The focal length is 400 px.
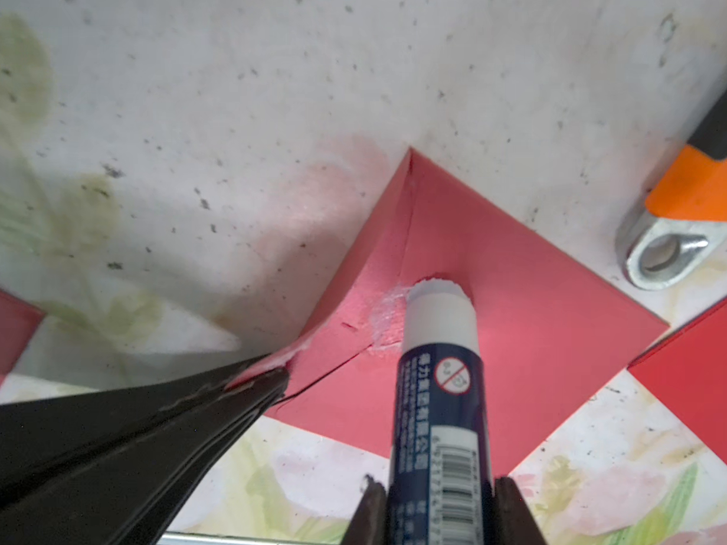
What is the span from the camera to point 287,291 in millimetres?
132

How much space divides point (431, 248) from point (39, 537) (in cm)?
10.4

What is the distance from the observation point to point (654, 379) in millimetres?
137

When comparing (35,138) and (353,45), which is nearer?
(353,45)

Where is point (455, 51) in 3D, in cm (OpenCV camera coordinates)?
(2.2, -4.9, 9.1)

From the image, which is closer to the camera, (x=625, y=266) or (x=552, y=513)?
(x=625, y=266)

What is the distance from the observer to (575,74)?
0.295 feet

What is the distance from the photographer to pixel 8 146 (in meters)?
0.12

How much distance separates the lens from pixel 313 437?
6.68 inches

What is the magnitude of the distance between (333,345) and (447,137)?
0.08 meters

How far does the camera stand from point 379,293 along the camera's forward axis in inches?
5.02

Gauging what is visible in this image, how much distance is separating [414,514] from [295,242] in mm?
75

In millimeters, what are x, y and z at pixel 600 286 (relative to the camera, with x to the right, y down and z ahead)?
(78, 4, 119)

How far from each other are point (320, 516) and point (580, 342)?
14.9 centimetres

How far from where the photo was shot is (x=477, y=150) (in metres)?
0.10

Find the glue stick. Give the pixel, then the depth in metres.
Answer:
(440, 397), 0.095 metres

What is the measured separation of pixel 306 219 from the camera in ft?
0.39

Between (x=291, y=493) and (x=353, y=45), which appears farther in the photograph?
(x=291, y=493)
